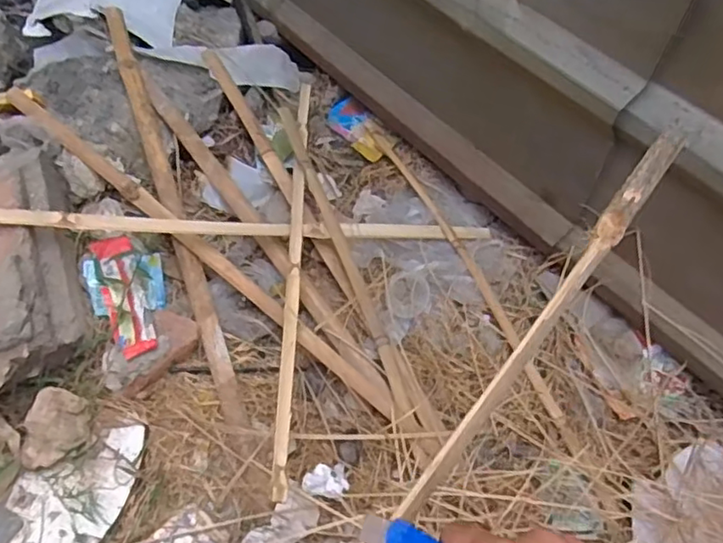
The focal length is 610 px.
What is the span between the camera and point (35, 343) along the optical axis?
737 mm

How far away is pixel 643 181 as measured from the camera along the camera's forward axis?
1.331ft

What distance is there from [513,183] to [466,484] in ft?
1.558

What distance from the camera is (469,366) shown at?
86.6cm

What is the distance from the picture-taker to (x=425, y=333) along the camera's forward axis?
0.898 m

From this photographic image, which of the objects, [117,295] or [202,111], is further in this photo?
[202,111]

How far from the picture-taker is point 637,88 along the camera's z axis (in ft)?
2.345

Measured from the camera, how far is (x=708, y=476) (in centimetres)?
80.5

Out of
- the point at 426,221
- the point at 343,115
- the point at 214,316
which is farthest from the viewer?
the point at 343,115

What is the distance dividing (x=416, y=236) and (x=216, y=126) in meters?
0.428

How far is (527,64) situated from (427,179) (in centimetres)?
30.0

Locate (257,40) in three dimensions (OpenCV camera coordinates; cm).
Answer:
(-20.4, -45.3, 119.6)

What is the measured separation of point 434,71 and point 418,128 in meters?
0.105

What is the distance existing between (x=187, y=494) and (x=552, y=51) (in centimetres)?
73.0

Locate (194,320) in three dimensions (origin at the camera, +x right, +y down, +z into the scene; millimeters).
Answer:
(-240, 70, 878)

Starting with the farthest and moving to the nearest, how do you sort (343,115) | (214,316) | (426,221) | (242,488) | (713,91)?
(343,115)
(426,221)
(214,316)
(242,488)
(713,91)

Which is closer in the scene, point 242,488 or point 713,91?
point 713,91

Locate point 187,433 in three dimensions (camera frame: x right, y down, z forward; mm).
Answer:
(-229, 213, 802)

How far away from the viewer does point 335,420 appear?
83.9 centimetres

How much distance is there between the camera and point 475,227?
40.06 inches

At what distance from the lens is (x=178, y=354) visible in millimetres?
843

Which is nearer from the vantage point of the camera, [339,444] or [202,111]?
[339,444]

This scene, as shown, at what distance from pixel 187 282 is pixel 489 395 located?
0.635 meters
